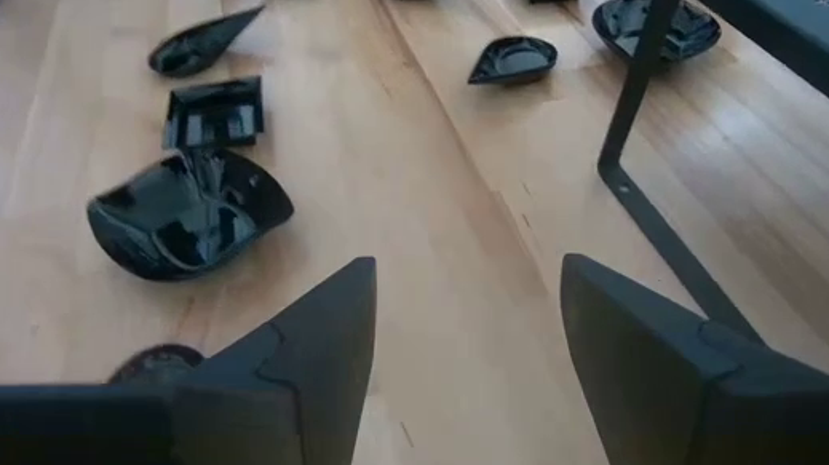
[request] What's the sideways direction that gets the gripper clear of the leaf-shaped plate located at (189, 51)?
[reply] Right.
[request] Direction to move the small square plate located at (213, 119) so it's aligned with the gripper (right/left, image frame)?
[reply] Right.
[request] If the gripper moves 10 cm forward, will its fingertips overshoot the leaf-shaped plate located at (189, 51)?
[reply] No.
